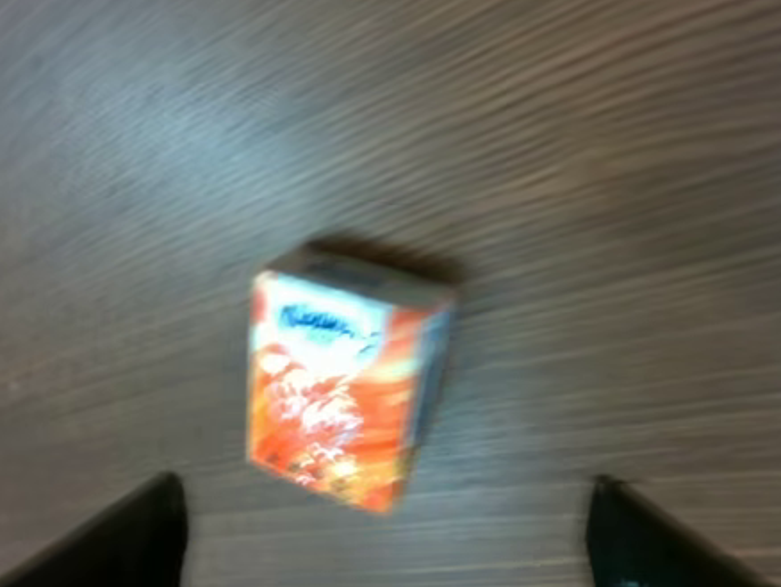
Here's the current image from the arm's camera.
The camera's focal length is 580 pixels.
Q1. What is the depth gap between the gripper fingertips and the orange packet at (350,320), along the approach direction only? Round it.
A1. To be level with the orange packet at (350,320), the gripper must still advance 7 centimeters.

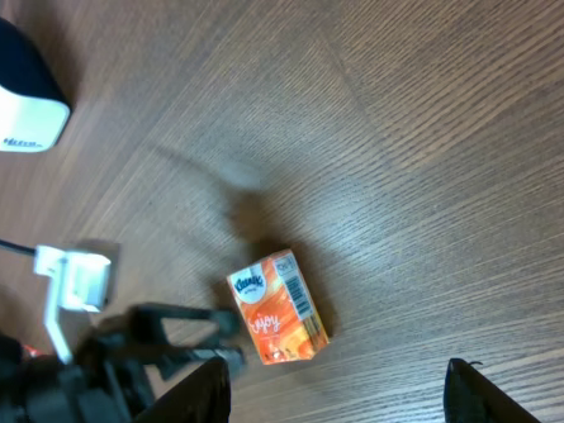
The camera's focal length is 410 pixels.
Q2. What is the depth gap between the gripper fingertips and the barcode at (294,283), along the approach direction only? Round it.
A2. To be level with the barcode at (294,283), the gripper must still advance 17 centimeters.

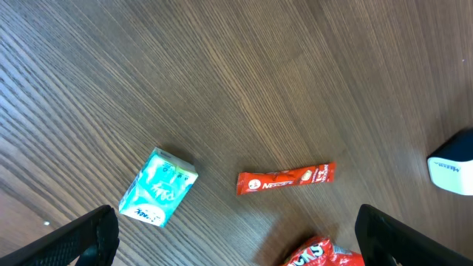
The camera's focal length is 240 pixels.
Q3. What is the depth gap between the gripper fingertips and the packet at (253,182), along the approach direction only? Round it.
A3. To be level with the packet at (253,182), the gripper must still advance 17 centimeters.

